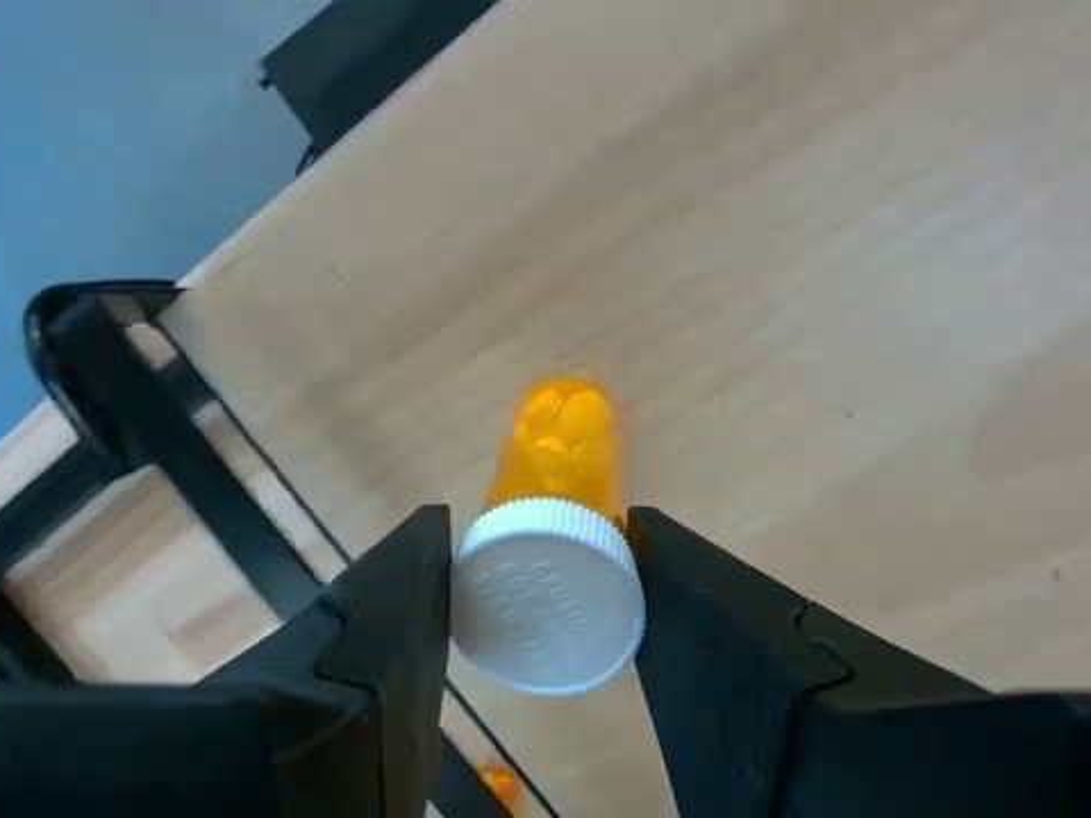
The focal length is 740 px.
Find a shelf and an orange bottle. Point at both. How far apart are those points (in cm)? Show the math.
Shelf: at (887, 251), depth ≈ 14.3 cm
Orange bottle: at (551, 512), depth ≈ 9.2 cm
Offset in the image plane ≈ 8.3 cm
Depth offset = 14.3 - 9.2 = 5.1 cm
Total distance = sqrt(offset in the image plane^2 + depth offset^2) = sqrt(8.3^2 + 5.1^2) = 9.7 cm
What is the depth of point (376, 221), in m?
0.153
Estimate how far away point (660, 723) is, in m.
0.090
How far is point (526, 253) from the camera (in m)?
0.150
